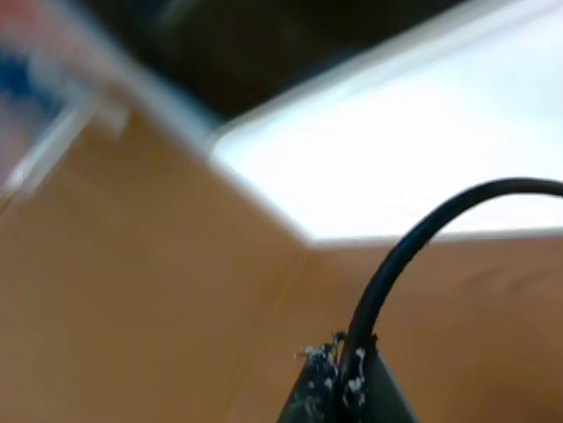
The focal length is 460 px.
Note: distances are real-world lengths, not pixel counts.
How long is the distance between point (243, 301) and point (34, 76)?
2.027ft

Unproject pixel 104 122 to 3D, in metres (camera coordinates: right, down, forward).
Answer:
(-0.349, -0.177, 0.957)

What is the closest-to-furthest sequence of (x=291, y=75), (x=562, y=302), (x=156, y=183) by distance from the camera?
1. (x=562, y=302)
2. (x=291, y=75)
3. (x=156, y=183)

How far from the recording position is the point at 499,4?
0.431 m

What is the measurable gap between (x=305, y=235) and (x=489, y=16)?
75.2 centimetres

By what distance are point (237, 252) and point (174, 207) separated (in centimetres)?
17.7

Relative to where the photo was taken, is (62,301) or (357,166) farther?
(62,301)

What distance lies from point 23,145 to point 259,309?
58.7 cm

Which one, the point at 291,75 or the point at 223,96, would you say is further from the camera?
the point at 223,96

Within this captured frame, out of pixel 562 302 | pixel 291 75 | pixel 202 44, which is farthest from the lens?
pixel 202 44

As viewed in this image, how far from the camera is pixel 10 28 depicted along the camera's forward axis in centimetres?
90.0

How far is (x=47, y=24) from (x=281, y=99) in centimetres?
49.1

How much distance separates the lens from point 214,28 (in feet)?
2.565

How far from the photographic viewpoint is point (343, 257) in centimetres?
103.3

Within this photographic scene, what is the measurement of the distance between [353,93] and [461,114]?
0.152 meters

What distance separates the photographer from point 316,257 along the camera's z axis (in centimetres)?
112.0

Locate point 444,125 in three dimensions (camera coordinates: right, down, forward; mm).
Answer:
(218, -115, 590)

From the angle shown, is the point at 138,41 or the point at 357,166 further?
the point at 138,41

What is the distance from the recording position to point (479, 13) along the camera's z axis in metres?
0.452

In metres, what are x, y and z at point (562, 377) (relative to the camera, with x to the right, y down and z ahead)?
(0.352, 0.208, 0.529)

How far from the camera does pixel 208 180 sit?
41.44 inches

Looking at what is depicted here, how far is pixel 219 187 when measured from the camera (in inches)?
41.93

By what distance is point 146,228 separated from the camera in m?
0.975
